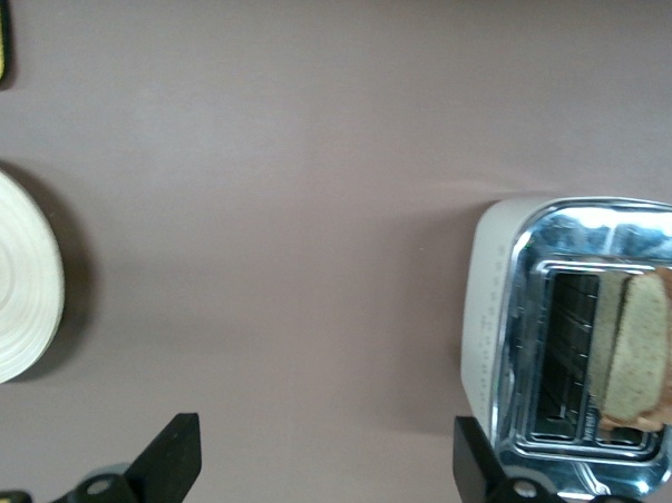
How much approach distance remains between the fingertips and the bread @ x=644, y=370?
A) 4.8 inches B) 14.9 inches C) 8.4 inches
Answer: A
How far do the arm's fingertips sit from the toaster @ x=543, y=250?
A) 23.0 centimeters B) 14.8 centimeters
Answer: A
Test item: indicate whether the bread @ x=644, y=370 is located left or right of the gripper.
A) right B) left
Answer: A
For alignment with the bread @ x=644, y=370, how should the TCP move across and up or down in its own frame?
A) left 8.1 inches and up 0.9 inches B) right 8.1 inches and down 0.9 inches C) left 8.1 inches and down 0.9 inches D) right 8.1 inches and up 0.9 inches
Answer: B
